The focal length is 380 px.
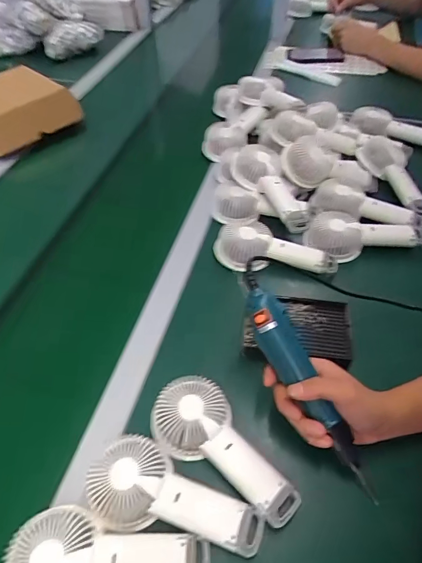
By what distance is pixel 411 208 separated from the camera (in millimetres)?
650

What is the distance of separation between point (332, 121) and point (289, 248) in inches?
13.99

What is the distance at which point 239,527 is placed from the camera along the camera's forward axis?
0.361 m

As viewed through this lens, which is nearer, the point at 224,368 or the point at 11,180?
the point at 224,368

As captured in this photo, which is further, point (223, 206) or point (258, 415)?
point (223, 206)

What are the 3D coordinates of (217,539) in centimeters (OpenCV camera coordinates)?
(0.6, 24.2, 35.9)

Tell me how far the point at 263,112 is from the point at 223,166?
0.216m

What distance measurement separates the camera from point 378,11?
1.198m

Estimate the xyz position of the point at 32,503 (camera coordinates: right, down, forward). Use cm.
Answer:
(-21.3, 26.5, 45.7)

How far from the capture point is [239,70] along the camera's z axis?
1882 millimetres

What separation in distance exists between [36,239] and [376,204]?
618mm

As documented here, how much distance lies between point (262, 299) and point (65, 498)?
30.3cm

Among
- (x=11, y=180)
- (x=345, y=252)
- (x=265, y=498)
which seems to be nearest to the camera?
(x=265, y=498)

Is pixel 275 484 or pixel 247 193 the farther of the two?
pixel 247 193

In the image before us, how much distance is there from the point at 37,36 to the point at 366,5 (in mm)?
995

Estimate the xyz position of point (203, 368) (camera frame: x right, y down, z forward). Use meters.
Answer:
(-0.011, 0.130, 0.570)

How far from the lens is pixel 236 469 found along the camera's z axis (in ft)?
1.296

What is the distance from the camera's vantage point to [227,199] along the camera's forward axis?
66.1 centimetres

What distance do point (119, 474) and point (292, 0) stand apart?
149.7 centimetres

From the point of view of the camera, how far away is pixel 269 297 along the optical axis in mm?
412

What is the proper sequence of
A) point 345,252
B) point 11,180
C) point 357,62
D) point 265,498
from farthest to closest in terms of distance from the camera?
point 357,62 → point 11,180 → point 345,252 → point 265,498

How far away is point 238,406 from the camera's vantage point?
461 millimetres
